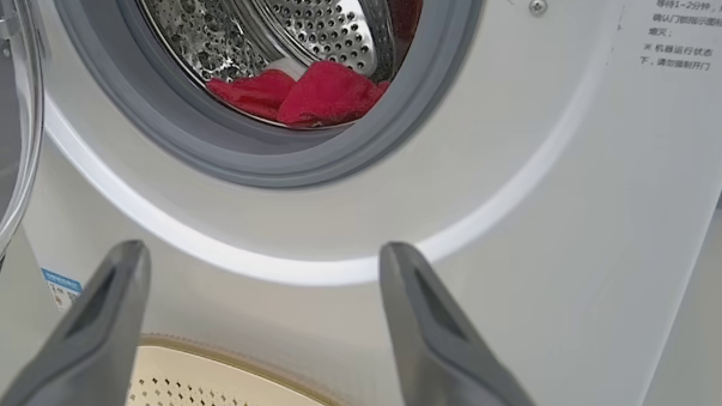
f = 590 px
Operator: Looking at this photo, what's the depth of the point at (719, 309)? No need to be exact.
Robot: 0.77 metres
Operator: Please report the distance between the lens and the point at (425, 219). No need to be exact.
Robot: 0.40 metres
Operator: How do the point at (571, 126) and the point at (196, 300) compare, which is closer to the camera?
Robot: The point at (571, 126)
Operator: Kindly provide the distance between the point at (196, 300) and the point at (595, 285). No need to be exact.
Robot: 0.31 metres
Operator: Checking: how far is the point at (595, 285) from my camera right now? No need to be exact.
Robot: 0.36 metres
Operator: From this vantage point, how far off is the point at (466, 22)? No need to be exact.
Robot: 0.33 metres
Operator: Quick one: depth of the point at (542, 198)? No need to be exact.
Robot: 0.35 metres
